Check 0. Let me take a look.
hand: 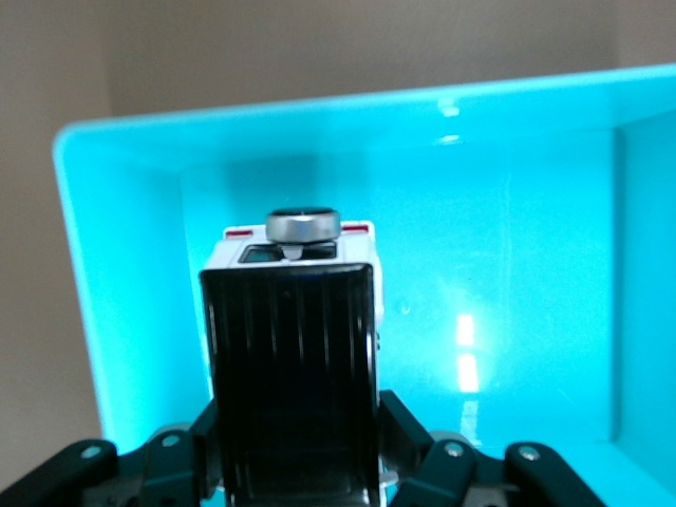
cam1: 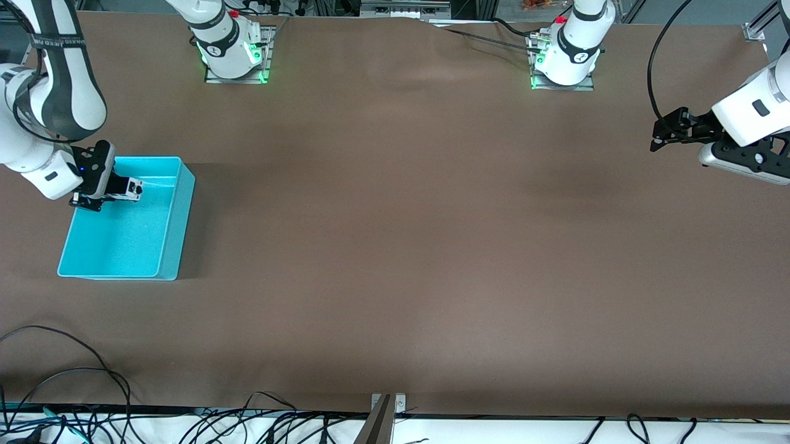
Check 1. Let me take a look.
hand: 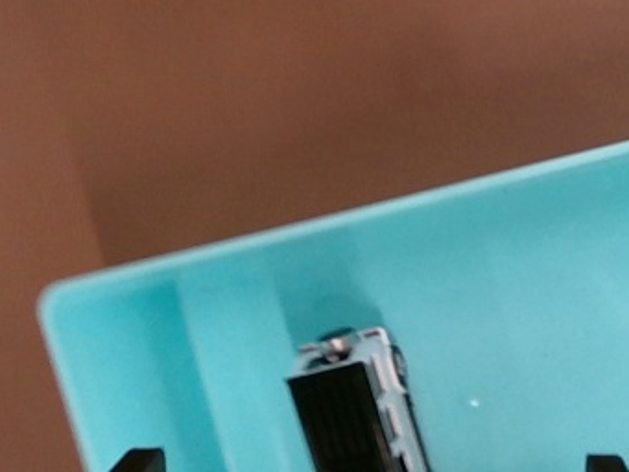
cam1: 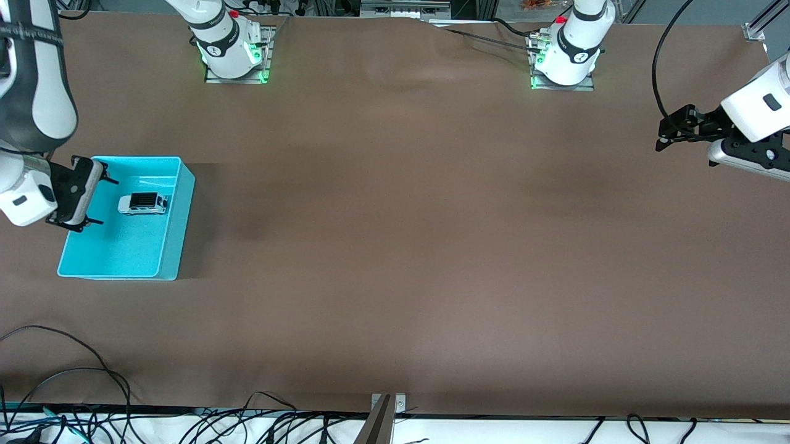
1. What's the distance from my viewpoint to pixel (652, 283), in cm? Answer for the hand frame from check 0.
about 24.7 cm
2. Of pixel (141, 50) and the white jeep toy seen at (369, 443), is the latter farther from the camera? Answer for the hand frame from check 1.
no
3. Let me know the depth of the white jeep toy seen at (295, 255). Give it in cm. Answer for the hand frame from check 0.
about 11.3 cm
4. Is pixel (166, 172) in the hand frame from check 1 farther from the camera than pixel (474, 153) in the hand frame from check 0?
yes
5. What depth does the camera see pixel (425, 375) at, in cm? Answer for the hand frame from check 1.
about 39.4 cm
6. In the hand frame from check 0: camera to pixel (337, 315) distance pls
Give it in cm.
about 10.6 cm
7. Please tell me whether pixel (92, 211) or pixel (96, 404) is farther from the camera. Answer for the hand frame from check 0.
pixel (96, 404)
